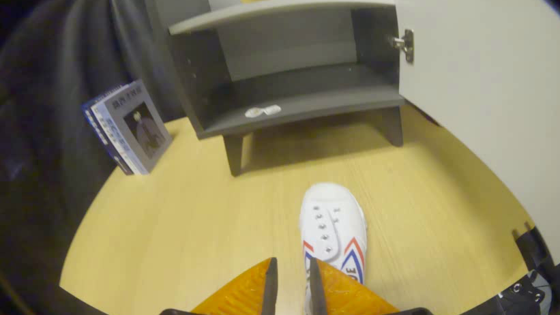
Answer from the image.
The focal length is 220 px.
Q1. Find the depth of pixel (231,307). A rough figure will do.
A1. Its depth is about 8 cm.

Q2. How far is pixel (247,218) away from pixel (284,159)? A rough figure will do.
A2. Just about 16 cm.

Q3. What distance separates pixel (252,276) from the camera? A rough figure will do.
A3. Close to 11 cm.

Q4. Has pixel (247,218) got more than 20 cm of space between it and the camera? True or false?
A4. true

